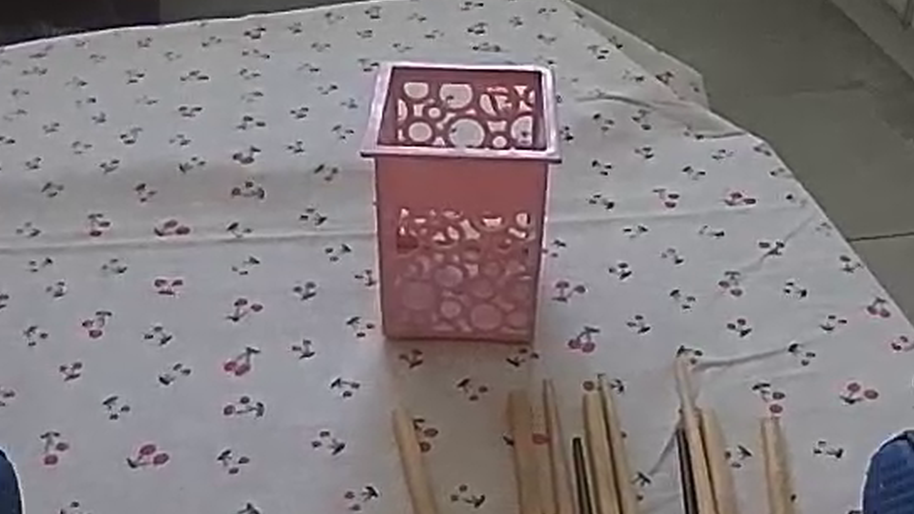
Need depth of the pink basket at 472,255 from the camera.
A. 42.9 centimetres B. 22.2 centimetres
A

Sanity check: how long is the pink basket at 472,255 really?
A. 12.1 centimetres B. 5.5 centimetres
A

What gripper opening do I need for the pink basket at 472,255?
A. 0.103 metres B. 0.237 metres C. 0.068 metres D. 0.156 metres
C

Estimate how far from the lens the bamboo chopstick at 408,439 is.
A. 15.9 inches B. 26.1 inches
A

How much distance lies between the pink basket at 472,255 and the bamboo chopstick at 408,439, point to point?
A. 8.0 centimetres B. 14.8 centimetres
A

